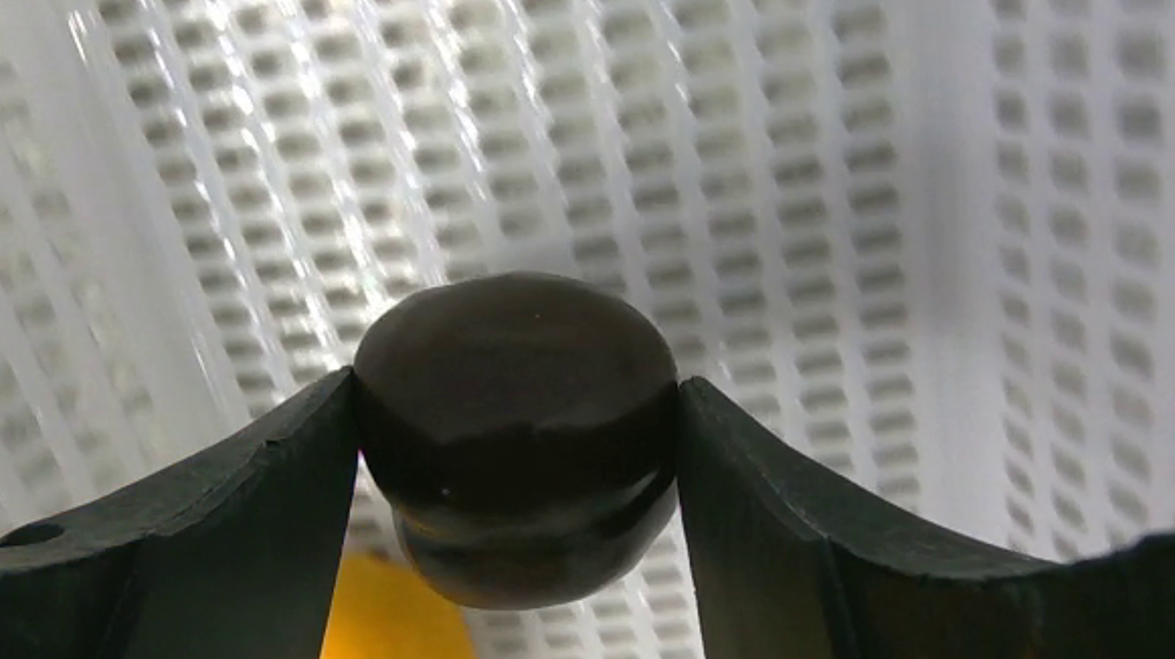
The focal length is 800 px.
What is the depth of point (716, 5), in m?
0.167
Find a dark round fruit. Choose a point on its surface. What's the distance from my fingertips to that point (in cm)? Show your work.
Where the fingertips would meet: pixel (514, 396), depth ≈ 14.9 cm
Dark round fruit: pixel (516, 393), depth ≈ 13.4 cm
Forward = object depth - fingertip depth = 13.4 - 14.9 = -1.5 cm
Right of the fingertips ≈ 0.1 cm
Down from the fingertips ≈ -0.2 cm
Straight-line distance = sqrt(forward^2 + right^2 + down^2) = sqrt((-1.5)^2 + 0.1^2 + (-0.2)^2) = 1.5 cm
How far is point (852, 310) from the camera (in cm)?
18.6
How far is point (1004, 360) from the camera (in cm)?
17.3
